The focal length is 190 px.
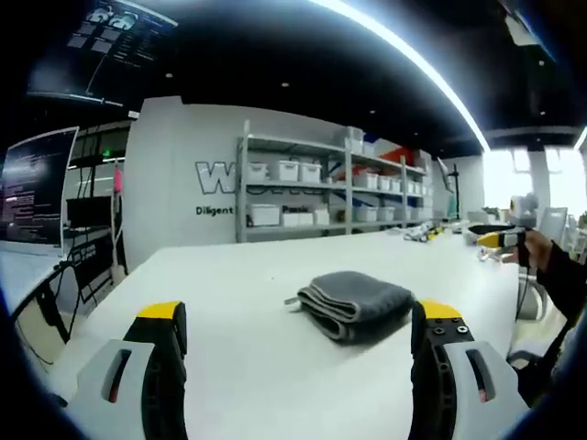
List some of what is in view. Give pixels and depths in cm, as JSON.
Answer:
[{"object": "folded grey towel", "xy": [357, 302], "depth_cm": 26.2}, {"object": "white table", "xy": [249, 302], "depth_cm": 39.5}]

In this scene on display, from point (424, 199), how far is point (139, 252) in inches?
230.12

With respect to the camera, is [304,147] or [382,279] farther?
[304,147]

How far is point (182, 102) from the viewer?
2.185m

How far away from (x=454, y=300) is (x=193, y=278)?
2.326ft

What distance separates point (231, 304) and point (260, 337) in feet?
0.447

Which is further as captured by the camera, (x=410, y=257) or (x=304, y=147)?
(x=304, y=147)

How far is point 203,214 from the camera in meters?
2.502

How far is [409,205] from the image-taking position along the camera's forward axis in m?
4.198

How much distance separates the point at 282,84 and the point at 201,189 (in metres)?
1.865

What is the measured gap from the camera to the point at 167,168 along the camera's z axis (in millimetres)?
2187

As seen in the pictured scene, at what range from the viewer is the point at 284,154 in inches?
117.15

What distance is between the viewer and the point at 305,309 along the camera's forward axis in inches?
14.24

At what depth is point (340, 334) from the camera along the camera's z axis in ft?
0.824

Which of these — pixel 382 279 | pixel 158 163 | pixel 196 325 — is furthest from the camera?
pixel 158 163

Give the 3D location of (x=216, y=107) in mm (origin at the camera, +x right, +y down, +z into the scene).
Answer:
(-1231, -1716, 2462)

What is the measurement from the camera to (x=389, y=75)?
1.956 metres

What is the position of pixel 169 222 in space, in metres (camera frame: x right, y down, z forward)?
(-1.745, 0.042, 2.254)
